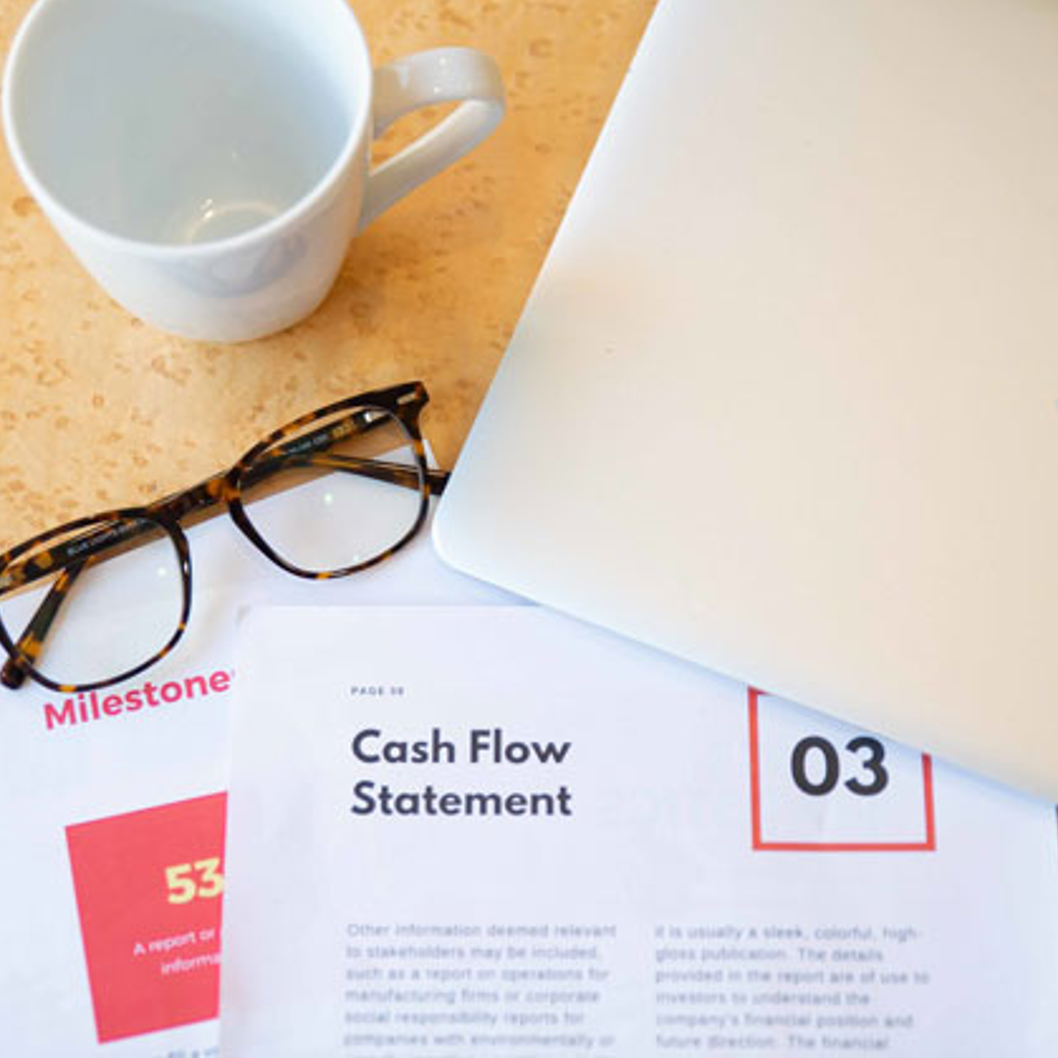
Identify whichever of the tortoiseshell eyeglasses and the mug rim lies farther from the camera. the tortoiseshell eyeglasses
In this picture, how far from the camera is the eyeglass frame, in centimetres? 45 centimeters
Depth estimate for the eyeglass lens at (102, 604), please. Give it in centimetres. 45 centimeters
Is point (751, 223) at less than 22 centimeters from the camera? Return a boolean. false
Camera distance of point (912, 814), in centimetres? 43 centimeters
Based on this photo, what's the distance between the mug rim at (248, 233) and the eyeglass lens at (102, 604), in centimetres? 12 centimeters
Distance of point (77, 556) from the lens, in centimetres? 45 centimeters
